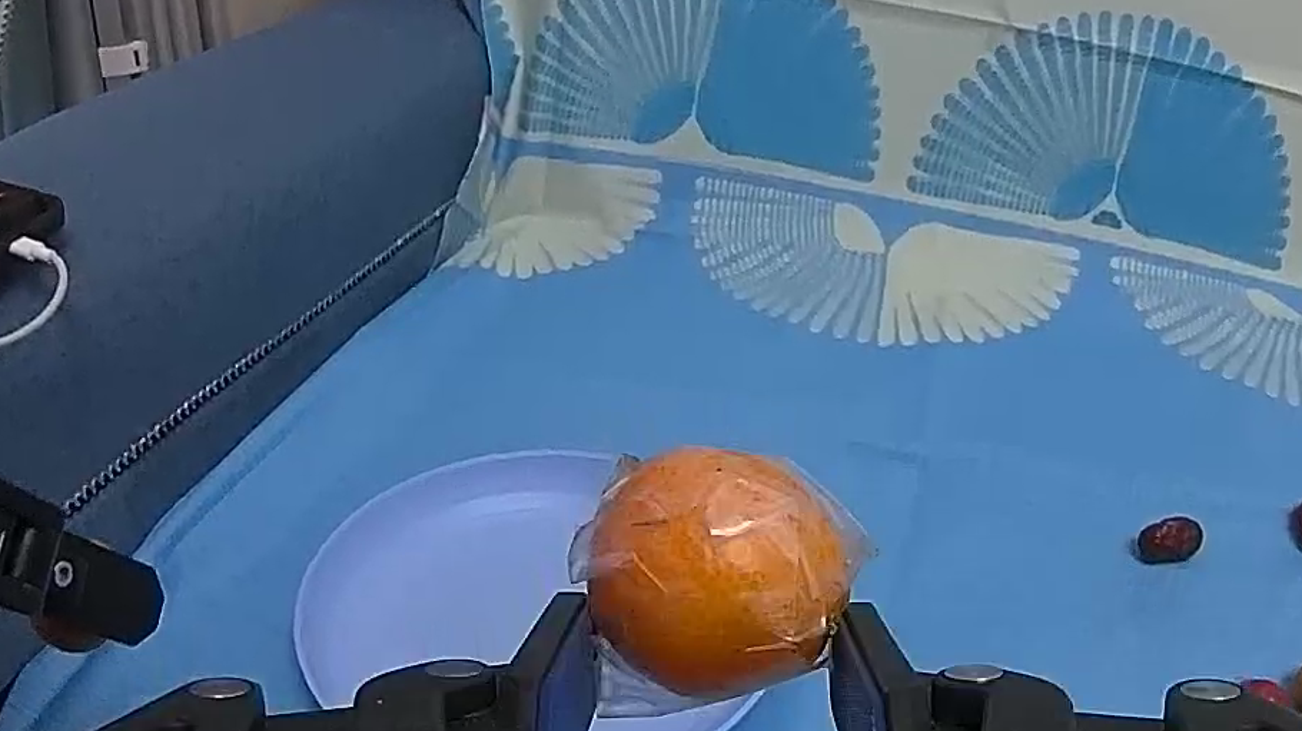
Tearing strips off a print of this image starting at its top, which of the blue sofa armrest at (261,190) or the orange at (721,565) is torn away first?
the blue sofa armrest
To push the orange at (721,565) away from the blue sofa armrest at (261,190), should I put my hand on the left or right side of the orange at (721,565), as seen from the camera?
left
With y measured downward from the top of the image, whose center has the higher y number, the orange at (721,565) or the blue sofa armrest at (261,190)?
the orange
If someone looked at this image through the back of the sheet, on which side of the orange at (721,565) would they see the blue sofa armrest at (261,190), left or right?
right
Suppose a depth sensor read the blue sofa armrest at (261,190) as exactly as far away as the orange at (721,565), and the reading for the orange at (721,565) was accurate. Was the reading for the blue sofa armrest at (261,190) too low or too high?
too low
If the blue sofa armrest at (261,190) were picked up and set down right beside the orange at (721,565), would it have moved mostly toward the camera or away from the camera?
toward the camera
